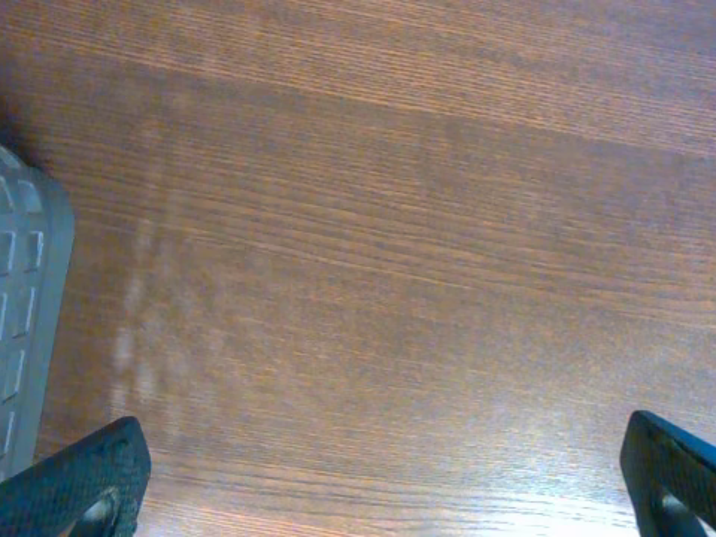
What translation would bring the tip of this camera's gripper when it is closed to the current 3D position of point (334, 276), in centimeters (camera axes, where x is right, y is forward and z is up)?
(-2.0, 21.9, 2.9)

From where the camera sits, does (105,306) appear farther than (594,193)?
Yes

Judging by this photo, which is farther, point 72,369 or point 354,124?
point 72,369

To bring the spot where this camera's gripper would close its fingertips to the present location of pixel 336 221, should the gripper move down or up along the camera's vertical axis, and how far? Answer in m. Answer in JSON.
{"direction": "up", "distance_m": 0.064}

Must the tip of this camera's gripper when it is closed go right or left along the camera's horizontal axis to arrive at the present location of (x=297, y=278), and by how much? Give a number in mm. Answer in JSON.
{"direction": "left", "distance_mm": 44}

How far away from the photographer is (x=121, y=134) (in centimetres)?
31.8

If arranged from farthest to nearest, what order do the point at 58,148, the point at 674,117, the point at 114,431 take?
the point at 58,148 > the point at 674,117 > the point at 114,431

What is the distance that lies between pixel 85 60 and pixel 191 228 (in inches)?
4.94

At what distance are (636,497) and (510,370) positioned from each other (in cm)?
22.6

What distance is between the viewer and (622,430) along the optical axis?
305 millimetres

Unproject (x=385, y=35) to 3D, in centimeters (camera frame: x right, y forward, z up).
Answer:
(1.7, 30.0, 14.5)

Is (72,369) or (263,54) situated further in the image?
(72,369)

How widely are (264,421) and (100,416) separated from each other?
111mm

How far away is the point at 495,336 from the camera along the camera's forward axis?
1.009 feet

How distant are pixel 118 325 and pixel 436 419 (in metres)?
0.22

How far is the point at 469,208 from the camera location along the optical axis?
30.3 cm

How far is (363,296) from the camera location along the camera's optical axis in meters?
0.31

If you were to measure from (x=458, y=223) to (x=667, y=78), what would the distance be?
15.7 cm

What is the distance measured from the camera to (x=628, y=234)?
29.6cm

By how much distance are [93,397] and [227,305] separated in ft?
0.37

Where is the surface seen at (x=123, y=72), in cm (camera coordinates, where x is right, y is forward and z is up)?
(-14.9, 31.6, 12.4)

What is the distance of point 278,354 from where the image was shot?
1.051 ft

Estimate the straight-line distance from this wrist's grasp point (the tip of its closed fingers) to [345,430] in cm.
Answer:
23.7

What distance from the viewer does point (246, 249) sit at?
0.32 meters

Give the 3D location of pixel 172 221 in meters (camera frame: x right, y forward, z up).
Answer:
(-0.119, 0.320, 0.030)

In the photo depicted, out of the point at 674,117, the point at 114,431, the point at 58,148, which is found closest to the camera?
the point at 114,431

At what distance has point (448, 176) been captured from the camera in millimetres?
303
